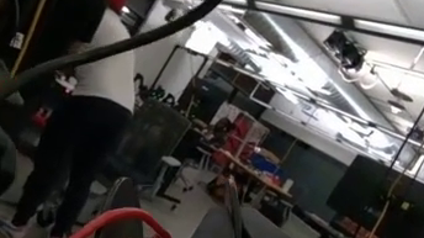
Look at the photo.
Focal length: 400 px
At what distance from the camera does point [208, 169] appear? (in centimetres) roughly 546.5 cm
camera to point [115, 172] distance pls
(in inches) roughly 119.6 in
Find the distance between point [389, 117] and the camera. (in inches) roughly 199.1 in
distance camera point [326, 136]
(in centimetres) roughly 522.4 cm
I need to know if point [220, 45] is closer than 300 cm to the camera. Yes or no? no
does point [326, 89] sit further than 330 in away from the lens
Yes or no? no
